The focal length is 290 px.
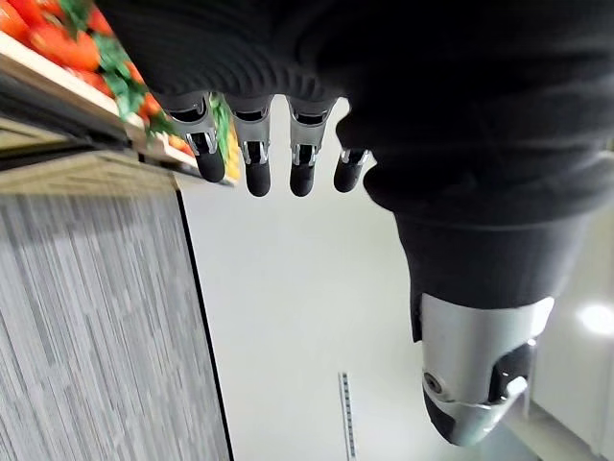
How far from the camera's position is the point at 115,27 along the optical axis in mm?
62

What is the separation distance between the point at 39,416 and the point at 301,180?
1.171m

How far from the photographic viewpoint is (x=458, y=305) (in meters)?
0.067

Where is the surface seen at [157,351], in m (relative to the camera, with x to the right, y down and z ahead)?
(-0.822, 0.591, 1.535)

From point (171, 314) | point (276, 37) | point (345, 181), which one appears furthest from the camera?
point (171, 314)

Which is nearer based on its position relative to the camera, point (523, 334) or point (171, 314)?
point (523, 334)

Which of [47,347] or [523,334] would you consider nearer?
[523,334]

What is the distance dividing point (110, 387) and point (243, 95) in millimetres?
1465

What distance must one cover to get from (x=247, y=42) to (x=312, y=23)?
17mm

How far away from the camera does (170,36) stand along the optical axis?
2.51 inches

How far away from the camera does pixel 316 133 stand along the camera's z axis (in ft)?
0.492

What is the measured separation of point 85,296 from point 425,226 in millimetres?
1342

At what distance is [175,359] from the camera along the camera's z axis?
1715mm

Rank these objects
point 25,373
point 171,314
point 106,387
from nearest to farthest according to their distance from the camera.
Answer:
point 25,373 < point 106,387 < point 171,314

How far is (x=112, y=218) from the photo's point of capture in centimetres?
125.2

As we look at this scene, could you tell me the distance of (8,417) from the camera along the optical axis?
75.1 cm

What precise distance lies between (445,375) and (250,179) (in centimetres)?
15.0

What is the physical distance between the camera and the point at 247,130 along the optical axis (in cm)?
14.6

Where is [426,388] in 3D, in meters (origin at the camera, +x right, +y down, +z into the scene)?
(0.033, 0.043, 0.084)

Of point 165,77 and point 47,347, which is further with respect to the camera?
point 47,347

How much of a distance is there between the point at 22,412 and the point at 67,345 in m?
0.218

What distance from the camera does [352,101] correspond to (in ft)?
0.200

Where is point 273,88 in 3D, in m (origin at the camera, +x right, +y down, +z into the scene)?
(-0.011, -0.042, 0.081)
